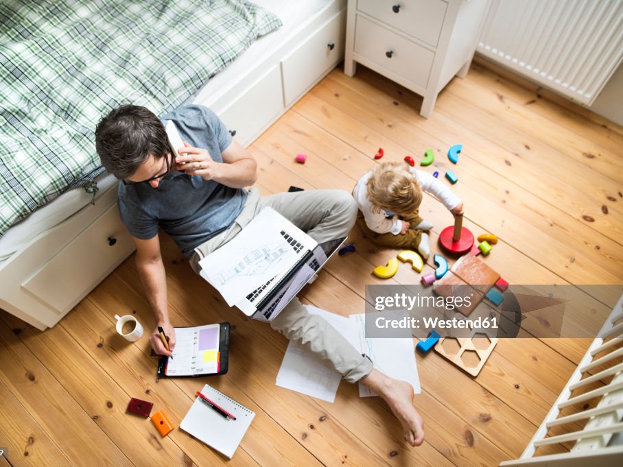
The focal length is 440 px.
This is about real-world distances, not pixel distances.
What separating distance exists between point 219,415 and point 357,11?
169 centimetres

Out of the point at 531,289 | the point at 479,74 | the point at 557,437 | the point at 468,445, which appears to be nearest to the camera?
the point at 557,437

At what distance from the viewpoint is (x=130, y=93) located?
1.45 metres

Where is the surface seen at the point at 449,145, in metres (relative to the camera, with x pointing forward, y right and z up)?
(1.95, 0.60, 0.39)

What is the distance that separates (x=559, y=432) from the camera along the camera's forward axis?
1386 mm

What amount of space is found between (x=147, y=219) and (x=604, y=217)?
1.72 meters

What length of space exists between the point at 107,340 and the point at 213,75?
1.04 m

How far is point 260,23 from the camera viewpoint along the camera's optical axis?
1.65m

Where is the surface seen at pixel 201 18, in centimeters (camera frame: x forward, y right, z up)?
(161, -41, 80)

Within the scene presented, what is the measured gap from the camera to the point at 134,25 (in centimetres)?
159

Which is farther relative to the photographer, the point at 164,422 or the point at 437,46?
the point at 437,46

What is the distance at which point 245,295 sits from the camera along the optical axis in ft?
4.43

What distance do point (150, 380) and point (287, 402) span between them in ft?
1.57

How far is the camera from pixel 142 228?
4.35ft

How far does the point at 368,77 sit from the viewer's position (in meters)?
2.18

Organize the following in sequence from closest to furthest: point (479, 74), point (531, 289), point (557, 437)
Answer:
point (557, 437), point (531, 289), point (479, 74)

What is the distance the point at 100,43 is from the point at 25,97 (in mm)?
331

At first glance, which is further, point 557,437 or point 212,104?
point 212,104

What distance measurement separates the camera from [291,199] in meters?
1.56

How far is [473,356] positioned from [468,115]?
1106 millimetres

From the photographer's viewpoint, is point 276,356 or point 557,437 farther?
point 276,356

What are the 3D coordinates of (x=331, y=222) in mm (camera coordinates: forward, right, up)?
(1517, 69, 38)

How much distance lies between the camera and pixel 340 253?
1712 mm
